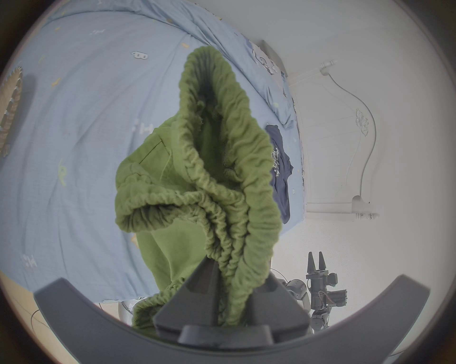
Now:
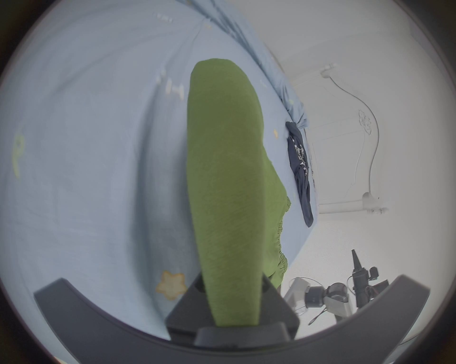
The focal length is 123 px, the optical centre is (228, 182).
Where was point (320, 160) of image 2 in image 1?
[312, 159]
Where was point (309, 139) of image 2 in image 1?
[303, 138]
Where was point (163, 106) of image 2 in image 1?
[139, 143]
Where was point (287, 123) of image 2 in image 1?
[267, 126]
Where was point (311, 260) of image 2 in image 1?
[298, 256]
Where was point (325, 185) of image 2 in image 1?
[316, 184]
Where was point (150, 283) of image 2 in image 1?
[131, 237]
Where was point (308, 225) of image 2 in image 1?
[284, 222]
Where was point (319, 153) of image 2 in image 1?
[312, 152]
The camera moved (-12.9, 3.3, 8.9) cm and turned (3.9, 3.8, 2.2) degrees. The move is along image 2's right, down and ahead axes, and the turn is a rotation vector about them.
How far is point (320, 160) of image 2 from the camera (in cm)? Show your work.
Match in image 1: (312, 159)
Lens distortion: too large to triangulate
Depth: about 87.9 cm
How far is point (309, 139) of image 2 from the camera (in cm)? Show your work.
Match in image 1: (303, 138)
Lens distortion: too large to triangulate
Depth: about 94.0 cm
